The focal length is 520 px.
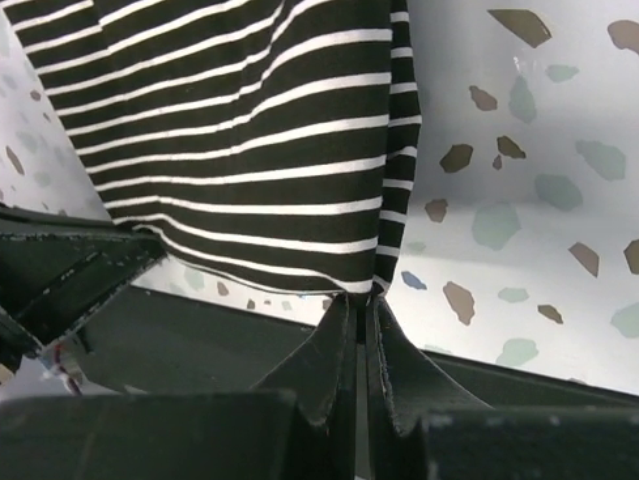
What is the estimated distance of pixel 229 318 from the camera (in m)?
0.31

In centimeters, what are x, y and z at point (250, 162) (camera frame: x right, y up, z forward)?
(-2.5, 2.8, 19.1)

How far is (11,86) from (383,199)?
263 mm

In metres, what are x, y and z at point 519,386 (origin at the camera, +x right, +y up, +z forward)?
(0.083, -0.061, 0.206)

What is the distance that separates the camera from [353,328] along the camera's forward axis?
114mm

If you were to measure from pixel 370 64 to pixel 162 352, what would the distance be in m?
0.30

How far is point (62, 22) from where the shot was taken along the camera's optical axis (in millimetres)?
232

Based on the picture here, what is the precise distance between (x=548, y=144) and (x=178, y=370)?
313 mm

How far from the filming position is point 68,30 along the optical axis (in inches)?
9.13

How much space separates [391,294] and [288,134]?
0.09 meters

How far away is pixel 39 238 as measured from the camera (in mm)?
260

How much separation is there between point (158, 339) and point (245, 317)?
0.11m

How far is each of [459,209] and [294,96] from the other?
72 mm

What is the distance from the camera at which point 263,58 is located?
17.7 centimetres

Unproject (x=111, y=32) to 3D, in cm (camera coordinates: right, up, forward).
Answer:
(-8.4, 8.5, 21.7)

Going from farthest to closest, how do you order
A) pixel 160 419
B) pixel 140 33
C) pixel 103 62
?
pixel 103 62
pixel 140 33
pixel 160 419

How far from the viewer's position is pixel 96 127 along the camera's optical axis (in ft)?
0.83

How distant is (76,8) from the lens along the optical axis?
22.5 centimetres

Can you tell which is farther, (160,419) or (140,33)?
(140,33)

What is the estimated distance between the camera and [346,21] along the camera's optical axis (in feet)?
0.43

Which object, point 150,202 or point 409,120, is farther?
point 150,202

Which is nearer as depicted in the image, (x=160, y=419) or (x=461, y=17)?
(x=160, y=419)

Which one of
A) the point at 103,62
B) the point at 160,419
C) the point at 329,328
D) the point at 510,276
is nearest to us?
the point at 160,419
